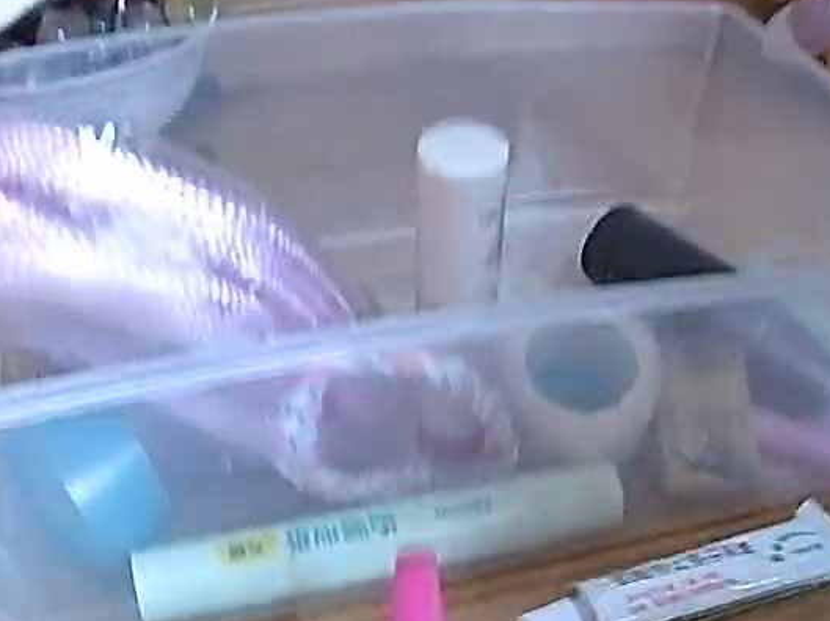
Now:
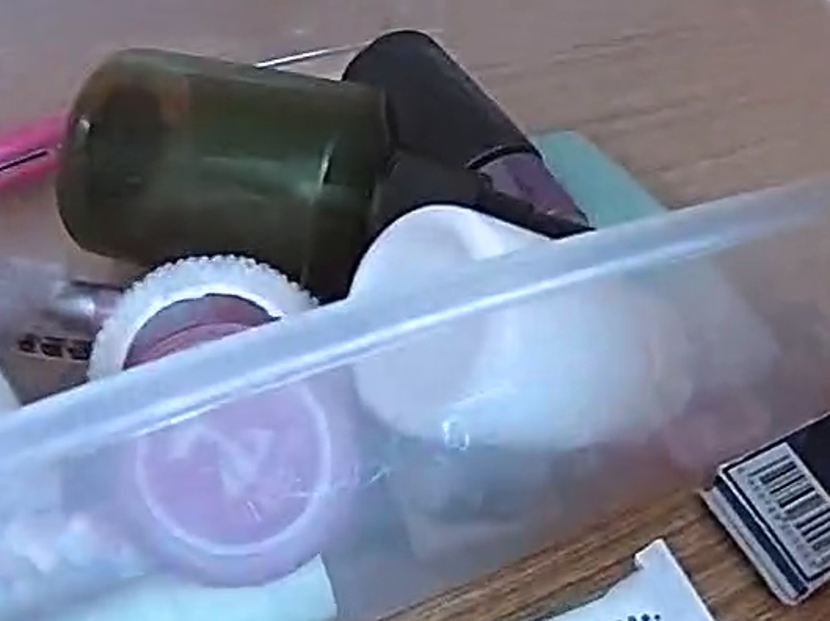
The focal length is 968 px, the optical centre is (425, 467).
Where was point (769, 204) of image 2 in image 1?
out of view
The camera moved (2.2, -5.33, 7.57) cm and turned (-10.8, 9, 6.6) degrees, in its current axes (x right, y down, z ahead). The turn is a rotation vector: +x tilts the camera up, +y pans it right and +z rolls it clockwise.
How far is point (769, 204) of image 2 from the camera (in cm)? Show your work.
Match in image 1: out of view, so can't triangulate
Depth ≈ 10.4 cm
